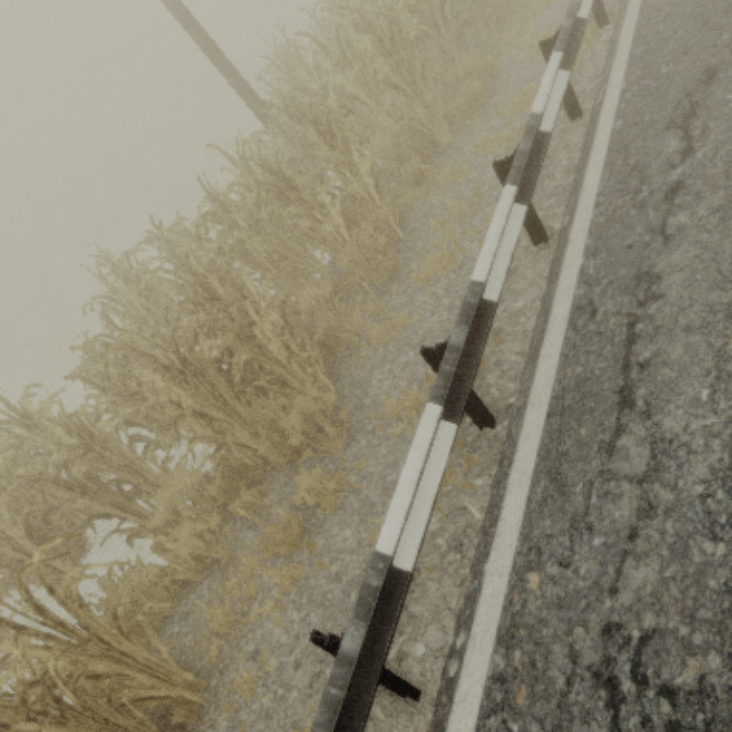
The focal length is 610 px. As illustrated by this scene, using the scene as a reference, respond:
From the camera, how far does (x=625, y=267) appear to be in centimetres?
461

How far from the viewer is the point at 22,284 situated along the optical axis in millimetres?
24006

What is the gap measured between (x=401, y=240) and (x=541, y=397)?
355 centimetres

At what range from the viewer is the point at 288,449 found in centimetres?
561

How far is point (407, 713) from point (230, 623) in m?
1.78

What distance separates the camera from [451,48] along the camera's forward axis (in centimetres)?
924

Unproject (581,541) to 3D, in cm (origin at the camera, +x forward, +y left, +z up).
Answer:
(341, -121, -99)

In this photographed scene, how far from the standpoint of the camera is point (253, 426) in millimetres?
5567

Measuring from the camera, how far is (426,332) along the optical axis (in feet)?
19.1

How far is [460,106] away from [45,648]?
7.72m

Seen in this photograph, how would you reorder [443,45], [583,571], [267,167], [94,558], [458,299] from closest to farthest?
[583,571]
[458,299]
[94,558]
[267,167]
[443,45]

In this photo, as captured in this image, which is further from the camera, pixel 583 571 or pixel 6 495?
pixel 6 495

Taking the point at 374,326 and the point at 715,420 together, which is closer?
the point at 715,420

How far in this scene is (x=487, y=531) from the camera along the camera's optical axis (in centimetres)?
389

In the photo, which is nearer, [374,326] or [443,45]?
[374,326]

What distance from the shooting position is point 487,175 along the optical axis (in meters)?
7.13

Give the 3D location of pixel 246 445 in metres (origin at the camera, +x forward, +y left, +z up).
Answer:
(5.62, 1.10, -0.74)

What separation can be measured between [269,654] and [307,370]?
7.50 ft

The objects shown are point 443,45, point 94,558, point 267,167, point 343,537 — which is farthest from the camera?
point 443,45

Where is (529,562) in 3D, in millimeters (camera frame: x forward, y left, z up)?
(3519, -950, -1143)

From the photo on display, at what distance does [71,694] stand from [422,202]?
6.18 m
